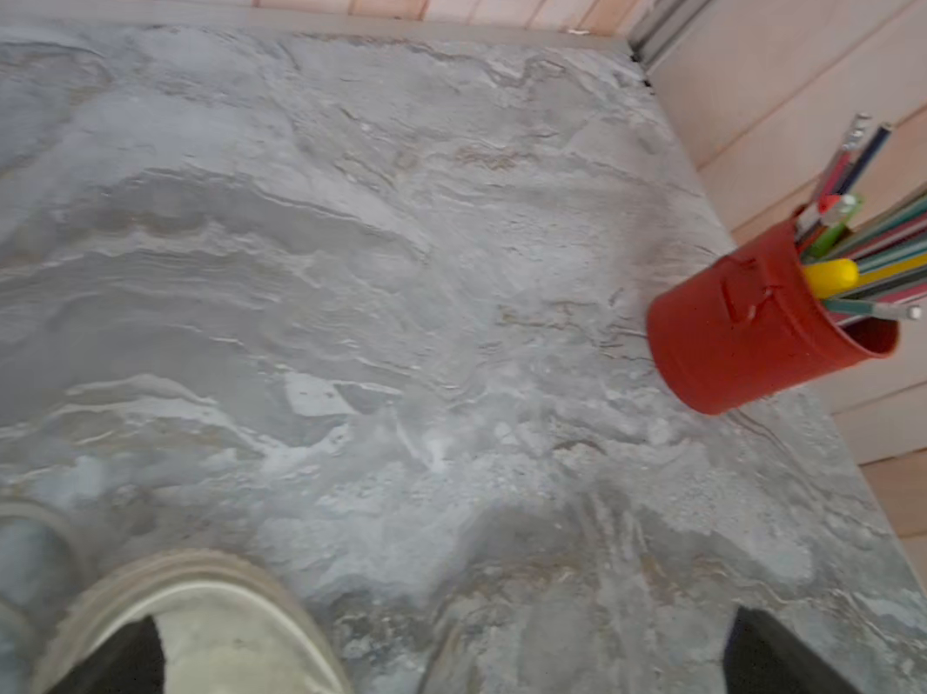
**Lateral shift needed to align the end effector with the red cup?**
Right: 18.0 centimetres.

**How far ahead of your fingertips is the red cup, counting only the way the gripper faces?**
~24.7 centimetres.

